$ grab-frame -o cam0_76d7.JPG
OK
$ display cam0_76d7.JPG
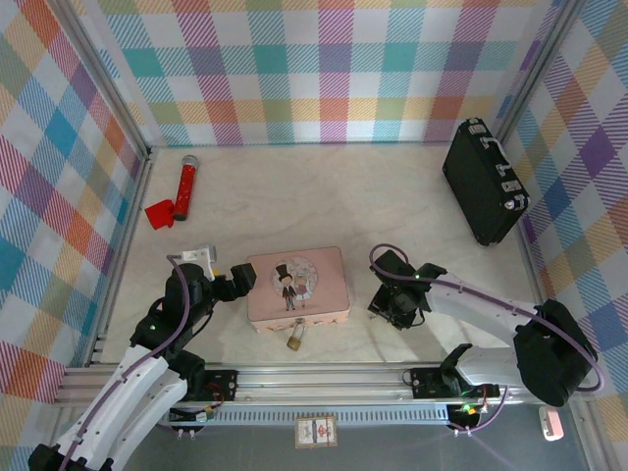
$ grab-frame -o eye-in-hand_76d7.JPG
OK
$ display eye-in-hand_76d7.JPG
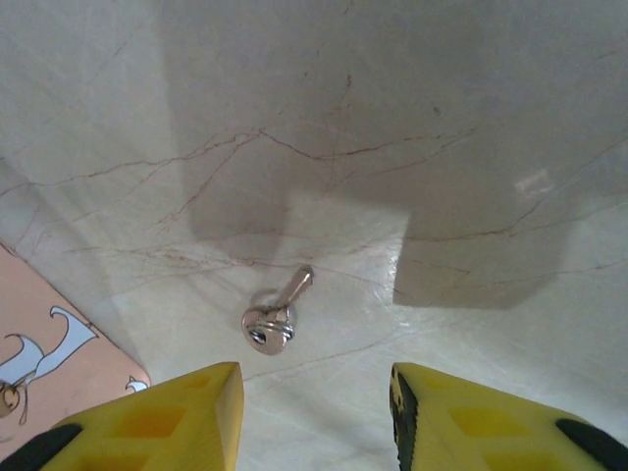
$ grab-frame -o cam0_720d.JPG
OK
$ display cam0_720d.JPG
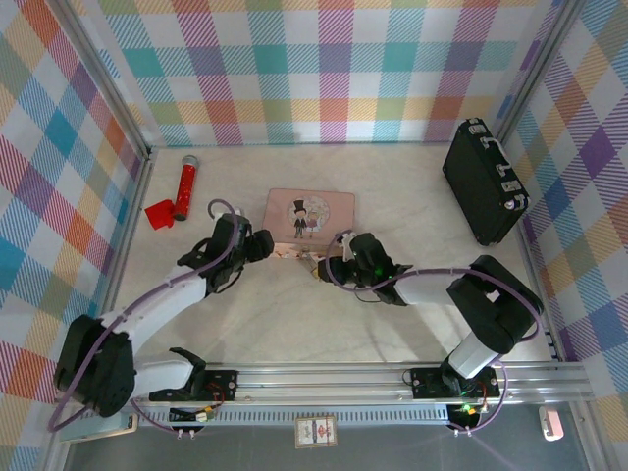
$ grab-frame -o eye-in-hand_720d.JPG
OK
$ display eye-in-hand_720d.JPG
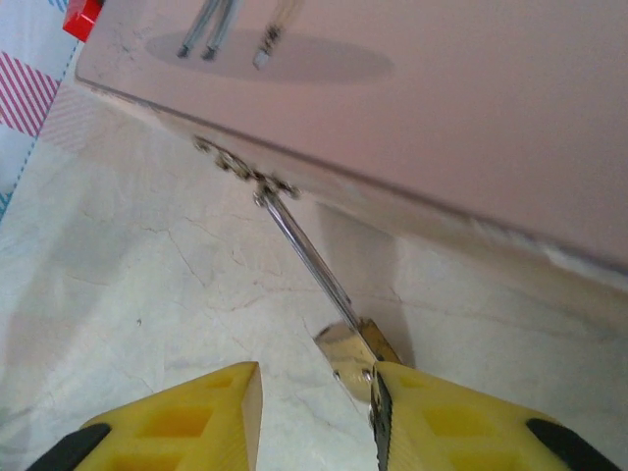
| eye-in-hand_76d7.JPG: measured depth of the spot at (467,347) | 10.8 cm. |
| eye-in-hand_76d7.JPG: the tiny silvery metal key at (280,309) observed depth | 11.6 cm. |
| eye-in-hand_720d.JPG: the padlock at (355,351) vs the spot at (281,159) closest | The spot at (281,159). |
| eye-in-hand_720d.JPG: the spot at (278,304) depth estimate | 17.8 cm. |
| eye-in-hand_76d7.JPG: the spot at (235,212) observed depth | 10.4 cm. |
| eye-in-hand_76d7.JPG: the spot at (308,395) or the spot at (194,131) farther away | The spot at (308,395). |
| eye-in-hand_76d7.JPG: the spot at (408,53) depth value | 7.7 cm. |
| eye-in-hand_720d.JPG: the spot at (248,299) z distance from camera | 19.0 cm. |
